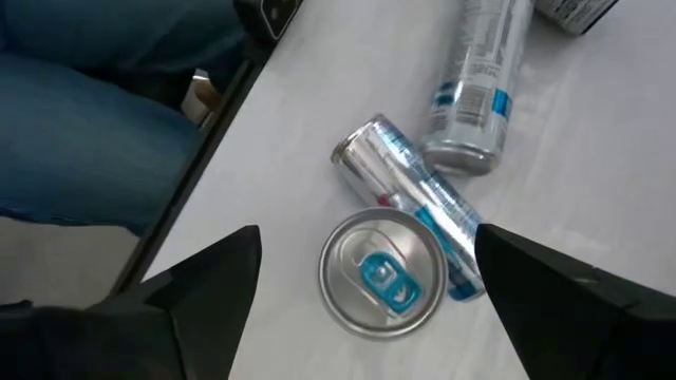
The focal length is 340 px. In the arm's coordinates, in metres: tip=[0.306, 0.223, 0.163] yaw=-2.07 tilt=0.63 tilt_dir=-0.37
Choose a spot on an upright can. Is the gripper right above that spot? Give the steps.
Upright can: pixel (382, 272)
Spot straight below the gripper: (366, 255)
Offset right in the image ≈ 0.007 m
Offset up in the image ≈ -0.006 m
Image right, in the arm's axes = (cos(yaw), sin(yaw)) = (cos(-2.07), sin(-2.07)) = (-0.479, -0.878)
Image up, in the arm's axes = (-sin(yaw), cos(yaw)) = (0.878, -0.479)
Move = offset right × image right + offset up × image up = 0.007 × (-0.479, -0.878) + (-0.006) × (0.878, -0.479) = (-0.009, -0.003) m
New position = tip + move = (0.306, 0.223) + (-0.009, -0.003) = (0.297, 0.220) m
Length of the move = √((-0.009)² + (-0.003)²) = 0.009 m
Lined up (within 0.02 m)? 0.009 < 0.02, so yes
